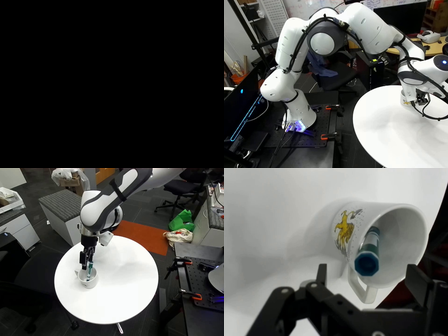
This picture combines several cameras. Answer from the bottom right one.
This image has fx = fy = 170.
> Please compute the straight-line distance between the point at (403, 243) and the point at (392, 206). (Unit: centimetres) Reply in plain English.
The 3D distance between the point at (403, 243) and the point at (392, 206) comes to 7.5 cm.
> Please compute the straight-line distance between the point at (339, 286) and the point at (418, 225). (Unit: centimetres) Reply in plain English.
The 3D distance between the point at (339, 286) and the point at (418, 225) comes to 16.2 cm.
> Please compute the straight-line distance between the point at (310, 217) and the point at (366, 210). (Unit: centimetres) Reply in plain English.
The 3D distance between the point at (310, 217) and the point at (366, 210) comes to 8.3 cm.
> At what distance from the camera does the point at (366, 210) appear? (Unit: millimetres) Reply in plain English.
The point at (366, 210) lies at roughly 170 mm from the camera.
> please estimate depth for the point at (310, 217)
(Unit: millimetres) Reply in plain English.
The estimated depth of the point at (310, 217) from the camera is 225 mm.
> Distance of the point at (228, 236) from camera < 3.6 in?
no
